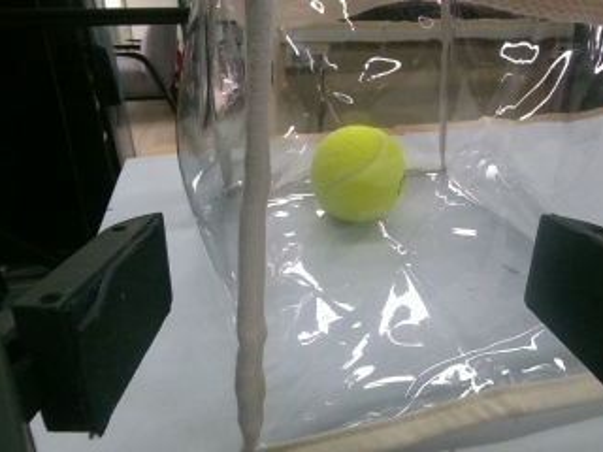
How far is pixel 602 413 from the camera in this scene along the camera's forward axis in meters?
0.16

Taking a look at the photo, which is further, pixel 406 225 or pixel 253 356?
pixel 406 225

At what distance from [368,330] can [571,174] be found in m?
0.31

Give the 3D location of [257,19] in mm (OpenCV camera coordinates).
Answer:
(-10, -45, 90)

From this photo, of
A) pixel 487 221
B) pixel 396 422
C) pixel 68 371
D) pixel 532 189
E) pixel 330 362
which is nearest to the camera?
pixel 68 371

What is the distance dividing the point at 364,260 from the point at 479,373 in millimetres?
97

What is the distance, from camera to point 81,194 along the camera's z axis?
3.346 feet

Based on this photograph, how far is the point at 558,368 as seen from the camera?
0.18m

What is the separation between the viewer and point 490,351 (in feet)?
0.63

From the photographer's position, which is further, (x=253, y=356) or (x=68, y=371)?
(x=253, y=356)

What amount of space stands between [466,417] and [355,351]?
0.182 ft

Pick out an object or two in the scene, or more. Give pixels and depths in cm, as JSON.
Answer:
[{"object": "ball", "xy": [358, 172], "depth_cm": 27.0}]

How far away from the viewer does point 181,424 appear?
0.16 metres

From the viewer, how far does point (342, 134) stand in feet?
0.91

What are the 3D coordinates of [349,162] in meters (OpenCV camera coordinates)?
(0.032, -0.042, 0.270)

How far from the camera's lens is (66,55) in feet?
2.87

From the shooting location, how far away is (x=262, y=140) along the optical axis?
100mm

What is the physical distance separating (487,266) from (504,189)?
0.439 feet
